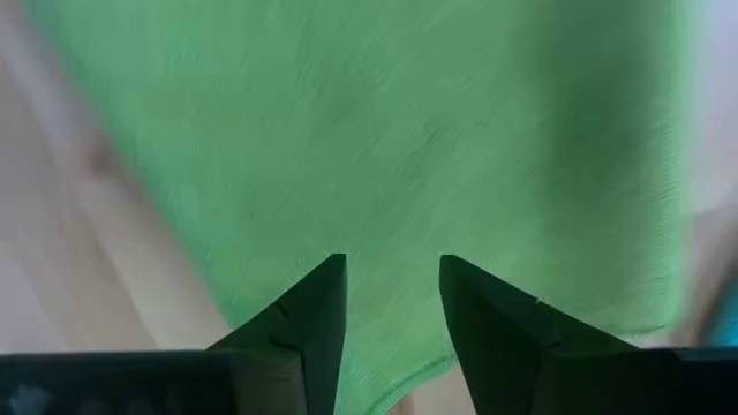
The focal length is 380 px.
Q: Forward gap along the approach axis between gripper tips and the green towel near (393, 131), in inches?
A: Roughly 0.6 in.
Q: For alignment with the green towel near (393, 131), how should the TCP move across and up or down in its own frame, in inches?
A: 0.1 in to the left / 1.5 in up.
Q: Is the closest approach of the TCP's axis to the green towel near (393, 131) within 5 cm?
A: Yes.
